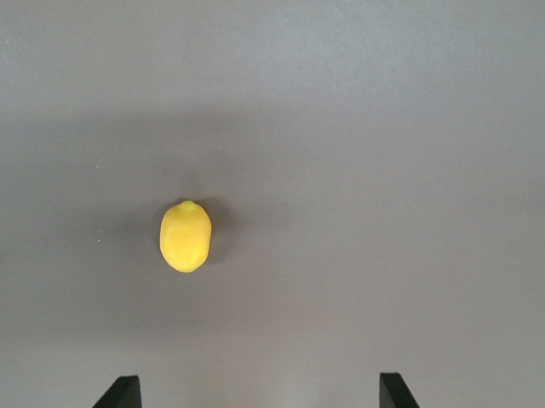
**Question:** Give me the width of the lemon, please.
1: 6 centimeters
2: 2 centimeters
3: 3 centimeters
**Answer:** 1

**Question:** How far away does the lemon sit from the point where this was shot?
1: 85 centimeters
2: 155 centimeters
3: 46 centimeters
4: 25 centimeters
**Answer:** 3

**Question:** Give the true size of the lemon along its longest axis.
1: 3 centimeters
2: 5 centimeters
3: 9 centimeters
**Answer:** 3

